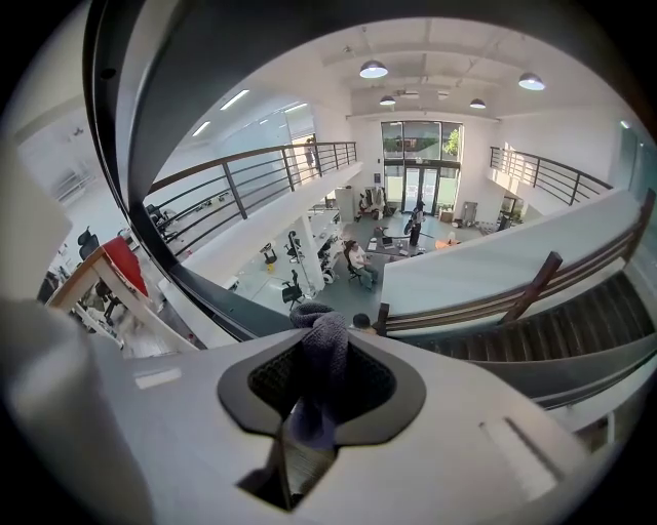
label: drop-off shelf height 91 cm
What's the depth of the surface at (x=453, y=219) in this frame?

5.76 m.

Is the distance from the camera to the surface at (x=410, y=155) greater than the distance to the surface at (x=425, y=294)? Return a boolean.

True

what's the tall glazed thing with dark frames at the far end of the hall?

It's a glass entrance with double doors and windows above.

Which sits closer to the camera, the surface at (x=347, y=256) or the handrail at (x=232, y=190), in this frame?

The handrail at (x=232, y=190).

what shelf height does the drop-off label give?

The label gives a drop-off shelf height of 91 cm.

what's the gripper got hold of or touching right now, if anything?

a dark purple-grey cloth item

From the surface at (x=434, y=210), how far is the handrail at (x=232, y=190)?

7.69 m.

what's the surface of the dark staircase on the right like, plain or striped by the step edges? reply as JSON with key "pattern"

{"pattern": "striped by the step edges"}

